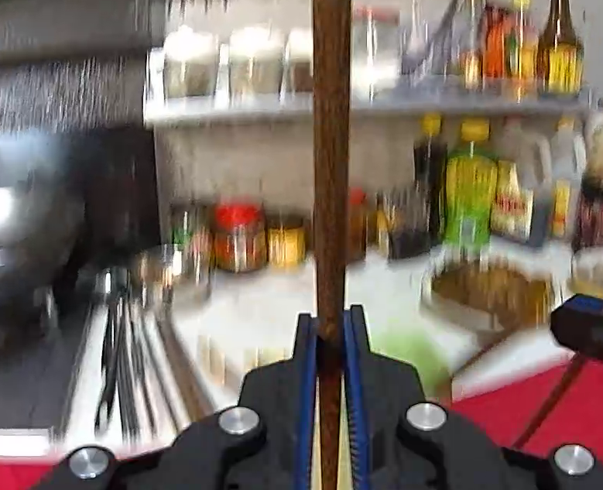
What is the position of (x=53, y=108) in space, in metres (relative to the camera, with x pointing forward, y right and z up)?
(0.670, -0.402, 0.211)

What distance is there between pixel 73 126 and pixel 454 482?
2.522 feet

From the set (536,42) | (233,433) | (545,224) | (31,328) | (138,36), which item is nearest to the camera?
(233,433)

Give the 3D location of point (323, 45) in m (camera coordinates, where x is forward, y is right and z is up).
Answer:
(0.077, 0.004, 0.034)

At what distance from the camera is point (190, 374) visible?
539 mm

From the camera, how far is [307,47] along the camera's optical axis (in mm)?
649

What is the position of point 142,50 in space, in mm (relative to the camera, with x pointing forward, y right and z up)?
(658, -246, 293)

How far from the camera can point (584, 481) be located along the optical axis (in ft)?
0.205

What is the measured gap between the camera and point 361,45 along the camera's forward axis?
66.6 cm

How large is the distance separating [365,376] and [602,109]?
913mm

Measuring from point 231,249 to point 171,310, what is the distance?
0.144 meters

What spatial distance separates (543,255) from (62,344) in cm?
82.0

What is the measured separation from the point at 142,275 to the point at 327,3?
0.648 m

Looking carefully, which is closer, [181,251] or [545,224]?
[181,251]

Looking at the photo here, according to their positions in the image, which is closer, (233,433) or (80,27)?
(233,433)

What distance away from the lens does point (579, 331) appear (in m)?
0.167

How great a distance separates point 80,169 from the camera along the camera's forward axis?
0.716 metres

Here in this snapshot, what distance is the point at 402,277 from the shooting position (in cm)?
77.2

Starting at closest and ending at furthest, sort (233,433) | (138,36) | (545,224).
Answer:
(233,433) < (138,36) < (545,224)

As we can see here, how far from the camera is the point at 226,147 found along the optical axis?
77.1cm

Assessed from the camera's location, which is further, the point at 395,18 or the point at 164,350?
the point at 395,18

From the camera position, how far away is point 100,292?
689mm
